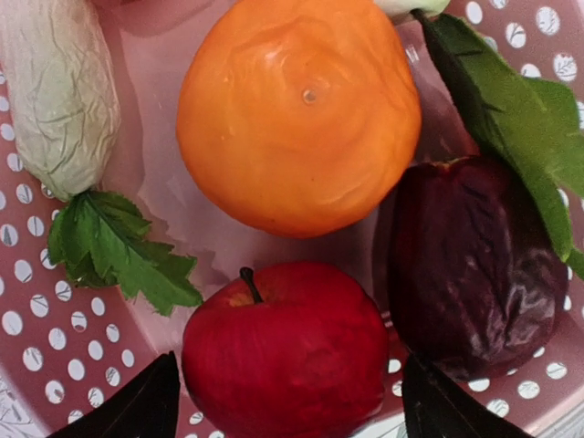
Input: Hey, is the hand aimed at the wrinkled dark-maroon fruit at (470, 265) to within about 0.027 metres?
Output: No.
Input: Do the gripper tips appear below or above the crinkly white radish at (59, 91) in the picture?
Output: The gripper tips appear below the crinkly white radish at (59, 91) in the picture.
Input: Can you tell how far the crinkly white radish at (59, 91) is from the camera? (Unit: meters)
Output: Looks like 0.083 metres.
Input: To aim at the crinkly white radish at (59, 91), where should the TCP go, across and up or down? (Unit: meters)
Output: 0.081 metres left and 0.091 metres up should do it.
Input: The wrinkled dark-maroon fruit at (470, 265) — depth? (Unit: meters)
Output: 0.078 metres from the camera.
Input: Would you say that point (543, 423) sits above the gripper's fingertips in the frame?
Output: No.
